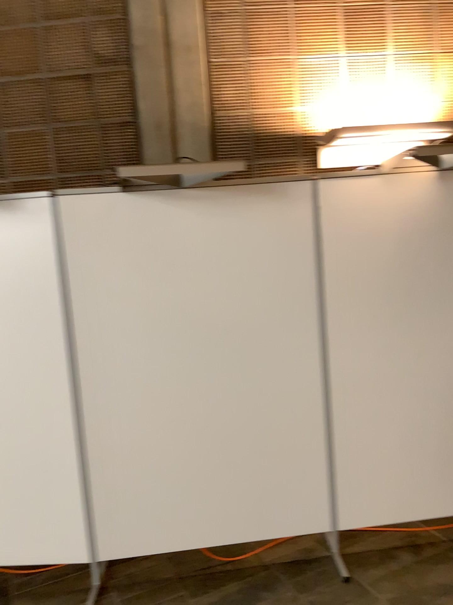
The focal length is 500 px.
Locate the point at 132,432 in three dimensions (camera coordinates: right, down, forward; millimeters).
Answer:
(-460, 672, 2467)

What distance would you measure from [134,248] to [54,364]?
68cm

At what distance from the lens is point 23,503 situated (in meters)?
2.52

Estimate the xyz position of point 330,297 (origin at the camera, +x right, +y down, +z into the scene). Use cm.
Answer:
(52, 1, 249)

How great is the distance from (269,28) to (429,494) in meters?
2.56

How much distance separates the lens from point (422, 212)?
2.50 m

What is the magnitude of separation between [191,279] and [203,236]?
0.21m

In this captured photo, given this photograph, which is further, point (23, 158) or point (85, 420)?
point (23, 158)

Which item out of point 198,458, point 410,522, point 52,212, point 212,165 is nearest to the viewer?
point 212,165

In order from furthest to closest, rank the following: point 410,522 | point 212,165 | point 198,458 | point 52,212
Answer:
point 410,522 > point 198,458 > point 52,212 > point 212,165

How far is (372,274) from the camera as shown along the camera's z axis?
8.18 ft

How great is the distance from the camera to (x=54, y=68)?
2592 mm

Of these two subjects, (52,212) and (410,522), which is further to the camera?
(410,522)

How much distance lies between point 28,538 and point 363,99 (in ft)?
9.38

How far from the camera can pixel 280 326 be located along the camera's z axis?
97.7 inches

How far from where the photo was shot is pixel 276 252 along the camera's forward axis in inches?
96.3

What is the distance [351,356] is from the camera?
8.30ft

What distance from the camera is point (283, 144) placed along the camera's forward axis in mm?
2645

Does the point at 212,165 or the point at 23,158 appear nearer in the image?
the point at 212,165

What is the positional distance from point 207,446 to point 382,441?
902mm

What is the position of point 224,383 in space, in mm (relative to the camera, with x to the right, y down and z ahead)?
(-7, 431, 2486)

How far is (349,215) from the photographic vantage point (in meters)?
2.46

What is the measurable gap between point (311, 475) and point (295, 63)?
2127 millimetres
